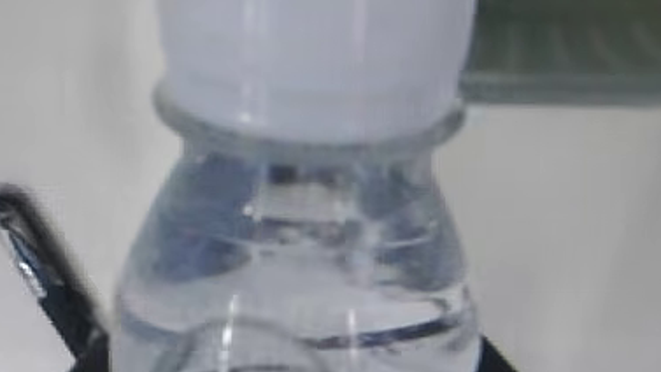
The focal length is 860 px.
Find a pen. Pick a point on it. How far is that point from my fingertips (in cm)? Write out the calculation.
Where the fingertips would meet: at (284, 357), depth ≈ 12.1 cm
Pen: at (6, 209), depth ≈ 28.7 cm
Ahead = object depth - fingertip depth = 28.7 - 12.1 = 16.6 cm
Right of the fingertips ≈ -9.4 cm
Down from the fingertips ≈ -1.5 cm
Total distance = sqrt(ahead^2 + right^2 + down^2) = sqrt(16.6^2 + (-9.4)^2 + (-1.5)^2) = 19.1 cm
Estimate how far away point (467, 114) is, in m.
0.25
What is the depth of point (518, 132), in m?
0.25
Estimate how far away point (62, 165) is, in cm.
28.6
